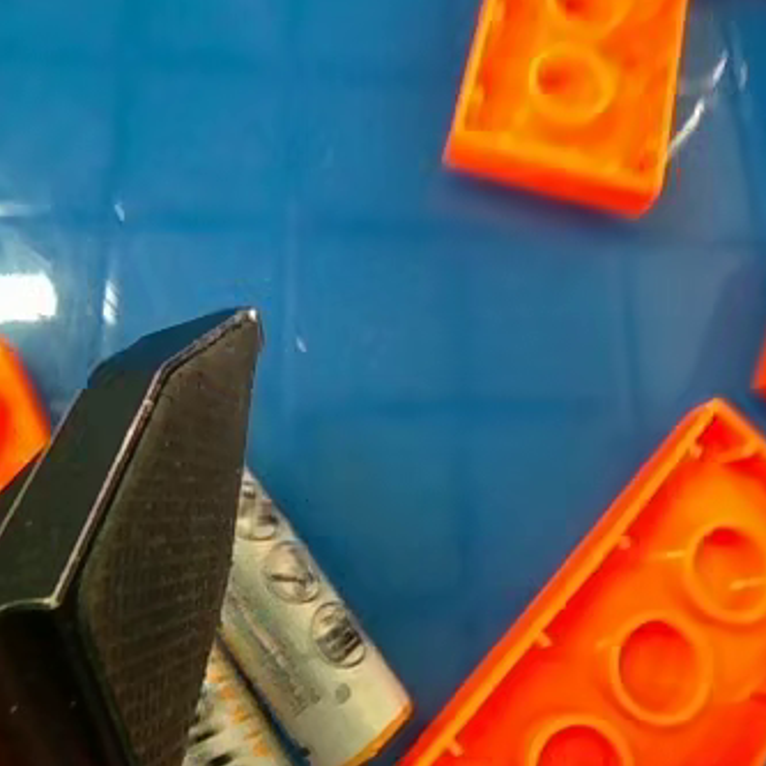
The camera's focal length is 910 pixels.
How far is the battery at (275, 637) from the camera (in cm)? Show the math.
True span ~ 1.5 cm
Edges: (237, 664), (337, 594)
Span in the image = sqrt((337 - 237)**2 + (664 - 594)**2) = 122 px
Distance = focal length * true span / span in the image = 910 * 1.5 / 122 = 11.2 cm
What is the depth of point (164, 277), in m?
0.134
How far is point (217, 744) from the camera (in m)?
0.107
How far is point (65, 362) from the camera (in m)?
0.128
